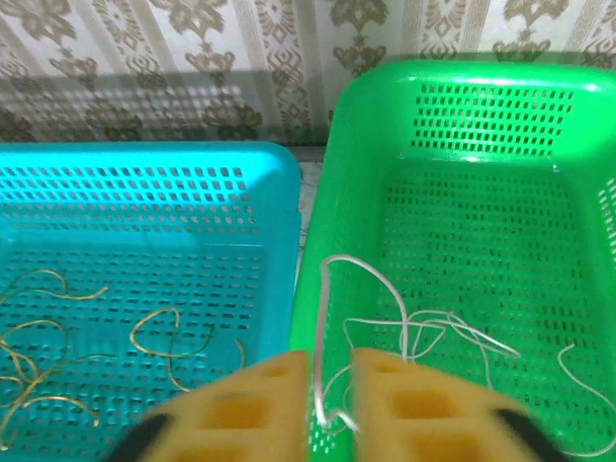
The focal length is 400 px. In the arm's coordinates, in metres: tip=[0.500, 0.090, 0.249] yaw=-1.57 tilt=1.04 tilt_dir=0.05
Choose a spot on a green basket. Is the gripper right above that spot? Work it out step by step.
Green basket: pixel (455, 82)
Going straight down, the gripper lands at: (357, 447)
Error right in the picture: about 0.104 m
Error up in the picture: about 0.266 m
Picture right, in the arm's axes = (cos(yaw), sin(yaw)) = (cos(-1.57), sin(-1.57)) = (0.001, -1.000)
Picture up, in the arm's axes = (-sin(yaw), cos(yaw)) = (1.000, 0.001)
Move = error right * picture right + error up * picture up = 0.104 * (0.001, -1.000) + 0.266 * (1.000, 0.001) = (0.266, -0.104) m
Goal = tip + move = (0.500, 0.090) + (0.266, -0.104) = (0.766, -0.014) m
Length of the move = sqrt(0.266^2 + (-0.104)^2) = 0.286 m
Lined up (within 0.02 m)? 0.286 >= 0.02, so no
